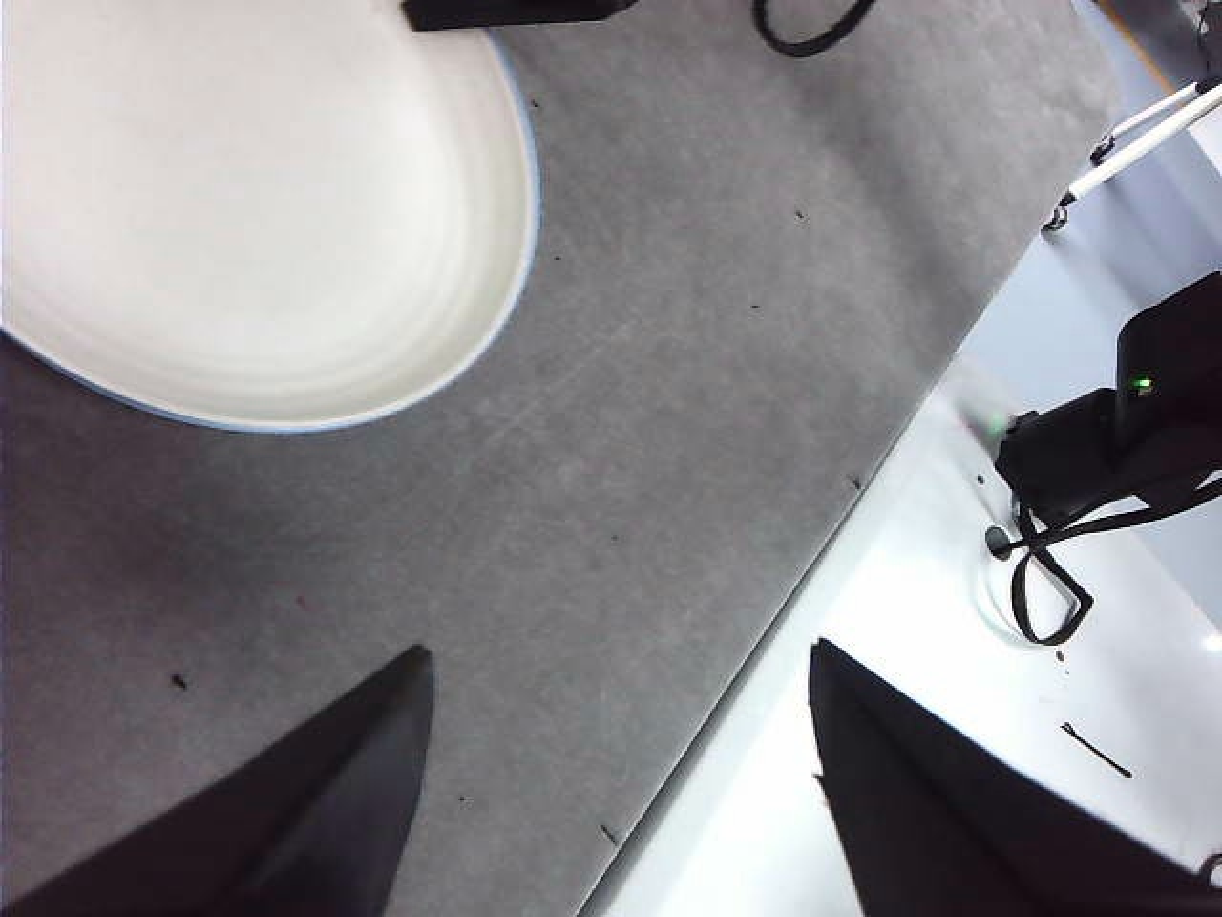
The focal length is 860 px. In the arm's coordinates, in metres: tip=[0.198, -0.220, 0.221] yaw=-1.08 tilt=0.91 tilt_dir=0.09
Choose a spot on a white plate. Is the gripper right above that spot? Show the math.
White plate: pixel (231, 191)
Spot straight below the gripper: (357, 794)
Gap right in the image ~ -0.074 m
Gap up in the image ~ 0.186 m
Image right, in the arm's axes = (cos(yaw), sin(yaw)) = (cos(-1.08), sin(-1.08)) = (0.471, -0.882)
Image up, in the arm's axes = (-sin(yaw), cos(yaw)) = (0.882, 0.471)
Move = gap right * image right + gap up * image up = -0.074 * (0.471, -0.882) + 0.186 * (0.882, 0.471) = (0.129, 0.153) m
Target = tip + move = (0.198, -0.220) + (0.129, 0.153) = (0.327, -0.067) m
Distance to move = sqrt(0.129**2 + 0.153**2) = 0.200 m
Lined up (within 0.02 m)? 0.200 >= 0.02, so no
